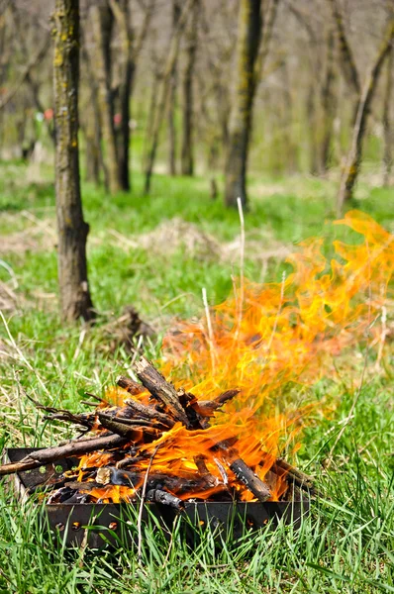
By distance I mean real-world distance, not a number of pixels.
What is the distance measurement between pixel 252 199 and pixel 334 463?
12.8m

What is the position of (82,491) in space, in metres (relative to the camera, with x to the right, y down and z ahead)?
(-0.47, 0.80, 2.75)

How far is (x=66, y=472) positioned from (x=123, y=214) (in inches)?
322

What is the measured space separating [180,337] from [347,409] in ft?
3.92

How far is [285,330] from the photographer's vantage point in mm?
4410

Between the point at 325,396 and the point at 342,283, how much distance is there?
1.80 m

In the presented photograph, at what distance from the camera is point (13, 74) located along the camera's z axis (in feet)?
110

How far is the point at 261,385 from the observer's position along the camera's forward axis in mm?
3980

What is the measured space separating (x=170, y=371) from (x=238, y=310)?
701mm

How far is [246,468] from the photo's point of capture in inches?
111

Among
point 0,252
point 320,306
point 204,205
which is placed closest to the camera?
point 320,306

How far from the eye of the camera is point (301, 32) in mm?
30781

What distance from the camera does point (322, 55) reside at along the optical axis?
96.0 feet

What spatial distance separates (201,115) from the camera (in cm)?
3120

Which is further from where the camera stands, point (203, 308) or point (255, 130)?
point (255, 130)

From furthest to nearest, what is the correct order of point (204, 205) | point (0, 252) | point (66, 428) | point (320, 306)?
point (204, 205) → point (0, 252) → point (320, 306) → point (66, 428)

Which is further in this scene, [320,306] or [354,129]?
[354,129]

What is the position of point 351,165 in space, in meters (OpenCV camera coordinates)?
(2.22, -1.88, 9.61)

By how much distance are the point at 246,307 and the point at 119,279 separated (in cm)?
209

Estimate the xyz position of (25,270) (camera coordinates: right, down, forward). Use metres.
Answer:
(-1.80, -0.27, 7.00)

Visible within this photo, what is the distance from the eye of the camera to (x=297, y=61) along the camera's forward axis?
119 ft

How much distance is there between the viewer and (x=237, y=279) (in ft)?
20.3

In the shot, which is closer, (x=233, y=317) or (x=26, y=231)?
(x=233, y=317)
